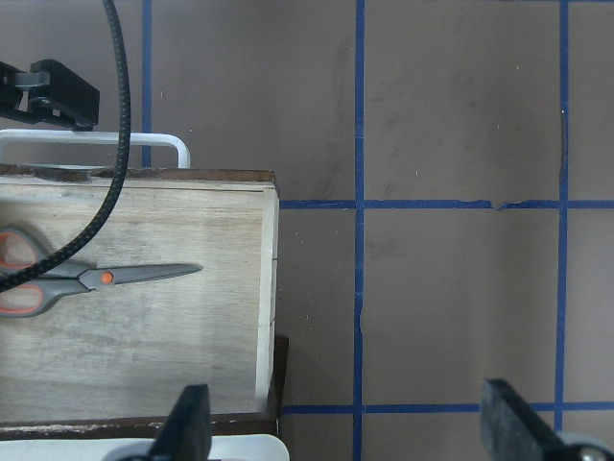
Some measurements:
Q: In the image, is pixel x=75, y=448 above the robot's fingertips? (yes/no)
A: No
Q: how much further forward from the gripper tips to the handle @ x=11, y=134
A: Around 21.2 centimeters
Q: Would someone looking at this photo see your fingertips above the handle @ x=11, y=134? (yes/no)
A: No
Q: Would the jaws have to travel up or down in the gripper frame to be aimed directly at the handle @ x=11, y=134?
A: Up
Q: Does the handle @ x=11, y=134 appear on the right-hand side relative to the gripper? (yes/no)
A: No
